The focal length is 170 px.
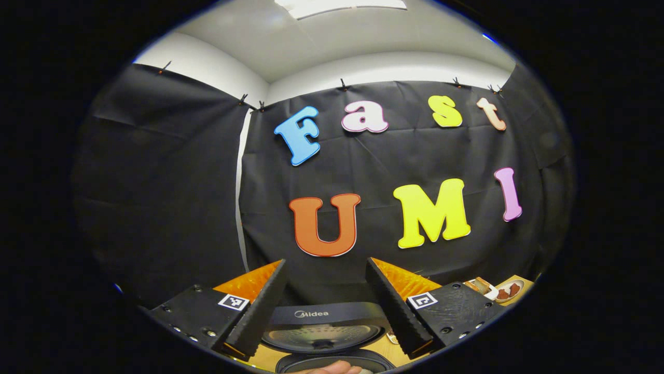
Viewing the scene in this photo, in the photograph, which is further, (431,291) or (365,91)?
(365,91)

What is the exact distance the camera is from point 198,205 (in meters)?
0.523

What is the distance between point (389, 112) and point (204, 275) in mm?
1194

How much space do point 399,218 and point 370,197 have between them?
0.145m

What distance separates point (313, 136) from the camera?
76.1 centimetres

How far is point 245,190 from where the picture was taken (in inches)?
29.00

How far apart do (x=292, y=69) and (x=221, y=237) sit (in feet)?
5.758

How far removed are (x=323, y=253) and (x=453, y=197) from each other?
585 mm

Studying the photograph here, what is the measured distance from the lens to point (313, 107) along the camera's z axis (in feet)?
2.657

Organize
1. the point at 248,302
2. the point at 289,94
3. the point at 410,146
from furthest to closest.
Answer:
the point at 289,94, the point at 410,146, the point at 248,302

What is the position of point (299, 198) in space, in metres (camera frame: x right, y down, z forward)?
(-0.134, 0.042, 0.694)

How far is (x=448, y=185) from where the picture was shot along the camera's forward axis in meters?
0.552

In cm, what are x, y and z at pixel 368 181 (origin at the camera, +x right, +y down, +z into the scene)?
(14.8, -3.6, 65.0)

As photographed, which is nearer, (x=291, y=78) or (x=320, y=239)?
(x=320, y=239)

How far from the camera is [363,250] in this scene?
0.582m

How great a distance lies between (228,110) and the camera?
0.696 meters

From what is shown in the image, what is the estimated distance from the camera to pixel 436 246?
0.506 meters

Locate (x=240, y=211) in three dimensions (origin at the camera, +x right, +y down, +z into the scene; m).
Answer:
(-0.436, 0.119, 0.712)

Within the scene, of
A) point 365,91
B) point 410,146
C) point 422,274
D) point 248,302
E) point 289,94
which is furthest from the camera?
point 289,94

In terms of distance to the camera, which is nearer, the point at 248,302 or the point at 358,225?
the point at 248,302

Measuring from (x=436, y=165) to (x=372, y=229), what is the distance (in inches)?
15.80

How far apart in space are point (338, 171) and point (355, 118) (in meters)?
0.323

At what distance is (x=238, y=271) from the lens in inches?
23.33
